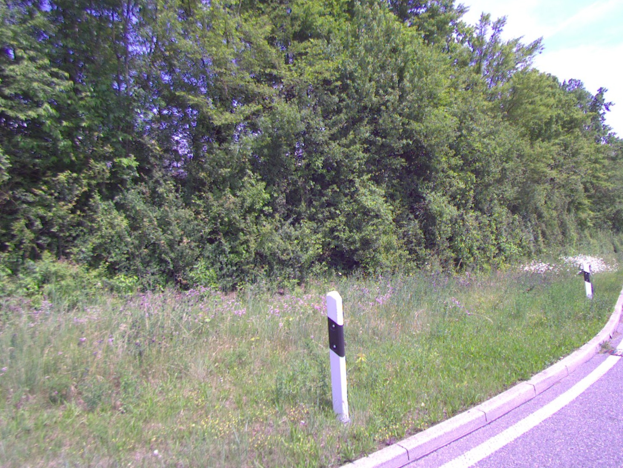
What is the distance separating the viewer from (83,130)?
10.3 meters

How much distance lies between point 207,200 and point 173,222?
4.05 ft

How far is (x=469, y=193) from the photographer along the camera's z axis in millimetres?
17686

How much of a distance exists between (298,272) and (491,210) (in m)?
12.0

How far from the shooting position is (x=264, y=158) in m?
12.1

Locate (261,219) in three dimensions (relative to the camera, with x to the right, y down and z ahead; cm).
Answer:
(-144, -40, 1220)

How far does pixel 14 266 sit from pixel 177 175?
5337mm

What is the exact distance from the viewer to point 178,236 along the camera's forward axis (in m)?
10.5

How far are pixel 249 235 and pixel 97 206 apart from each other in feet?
12.1

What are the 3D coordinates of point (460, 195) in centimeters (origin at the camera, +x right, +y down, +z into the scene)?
(630, -154, 1776)

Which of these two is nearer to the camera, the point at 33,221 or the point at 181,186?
the point at 33,221

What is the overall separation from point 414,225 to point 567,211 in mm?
17371

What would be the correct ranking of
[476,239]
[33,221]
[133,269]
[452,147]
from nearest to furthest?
[133,269] < [33,221] < [476,239] < [452,147]

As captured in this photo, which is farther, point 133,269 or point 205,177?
point 205,177

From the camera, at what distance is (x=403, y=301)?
7.01m

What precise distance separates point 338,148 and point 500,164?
8967 millimetres

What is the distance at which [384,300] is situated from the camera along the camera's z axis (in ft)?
23.1

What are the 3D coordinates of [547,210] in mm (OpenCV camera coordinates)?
(14465, -1371, 25625)

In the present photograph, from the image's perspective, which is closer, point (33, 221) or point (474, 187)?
point (33, 221)

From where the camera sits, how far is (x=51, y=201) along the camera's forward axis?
9.83 meters

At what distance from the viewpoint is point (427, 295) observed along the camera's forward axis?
7.61 m

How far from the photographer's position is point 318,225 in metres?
13.9

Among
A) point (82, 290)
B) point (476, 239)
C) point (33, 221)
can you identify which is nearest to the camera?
point (82, 290)
